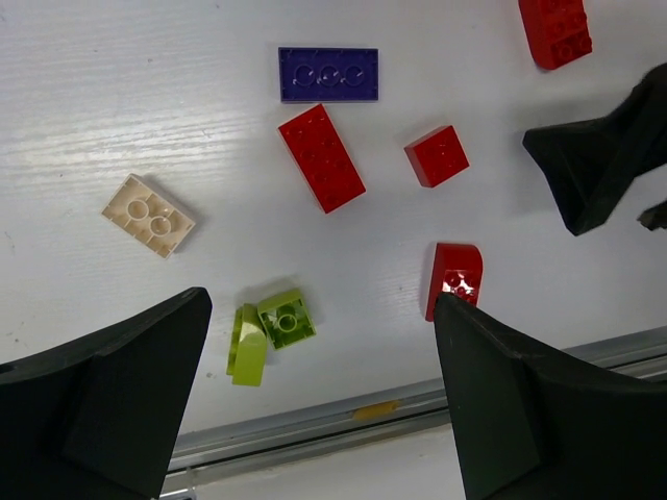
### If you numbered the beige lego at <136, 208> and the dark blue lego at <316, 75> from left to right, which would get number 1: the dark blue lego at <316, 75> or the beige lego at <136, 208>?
The beige lego

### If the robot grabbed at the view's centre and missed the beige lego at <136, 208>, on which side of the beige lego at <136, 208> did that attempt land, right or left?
Right

